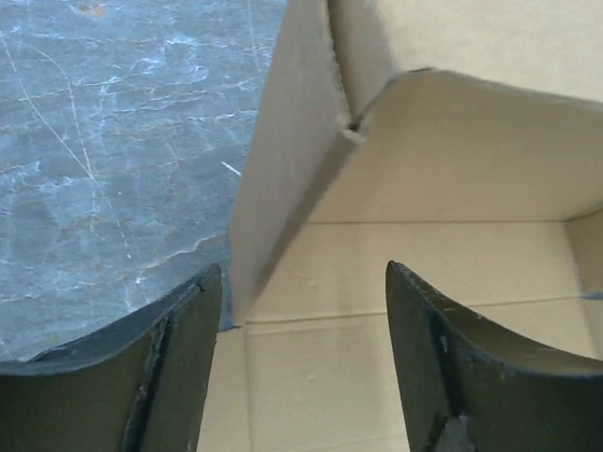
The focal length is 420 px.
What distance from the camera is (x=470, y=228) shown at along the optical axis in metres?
0.294

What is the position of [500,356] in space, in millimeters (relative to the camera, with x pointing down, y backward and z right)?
(22, -71, 34)

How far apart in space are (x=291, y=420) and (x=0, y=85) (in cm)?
24.8

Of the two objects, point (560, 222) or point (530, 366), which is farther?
point (560, 222)

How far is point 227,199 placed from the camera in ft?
0.842

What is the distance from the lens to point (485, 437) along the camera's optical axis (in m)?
0.069

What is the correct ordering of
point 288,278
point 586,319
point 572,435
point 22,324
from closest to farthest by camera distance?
1. point 572,435
2. point 22,324
3. point 288,278
4. point 586,319

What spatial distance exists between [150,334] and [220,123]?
0.206m

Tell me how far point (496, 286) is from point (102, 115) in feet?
0.902

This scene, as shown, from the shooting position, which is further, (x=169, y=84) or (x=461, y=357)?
(x=169, y=84)

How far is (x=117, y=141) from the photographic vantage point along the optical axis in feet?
0.817

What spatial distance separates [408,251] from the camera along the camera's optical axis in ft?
0.898

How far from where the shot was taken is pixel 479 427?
7.1cm

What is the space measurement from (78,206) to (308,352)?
0.150 meters

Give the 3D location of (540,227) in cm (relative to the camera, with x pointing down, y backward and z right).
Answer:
(0.1, -31.4, 18.0)

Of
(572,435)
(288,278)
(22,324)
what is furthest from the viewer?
(288,278)

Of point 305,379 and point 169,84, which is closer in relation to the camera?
point 305,379

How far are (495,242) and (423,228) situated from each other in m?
0.057

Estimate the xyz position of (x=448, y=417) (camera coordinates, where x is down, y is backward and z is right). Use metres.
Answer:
(0.039, -0.086, 0.030)

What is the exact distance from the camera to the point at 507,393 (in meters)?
0.060

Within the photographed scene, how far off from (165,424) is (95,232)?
16.3 cm

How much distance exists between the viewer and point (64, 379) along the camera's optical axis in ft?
0.180

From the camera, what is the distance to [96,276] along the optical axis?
0.221 m
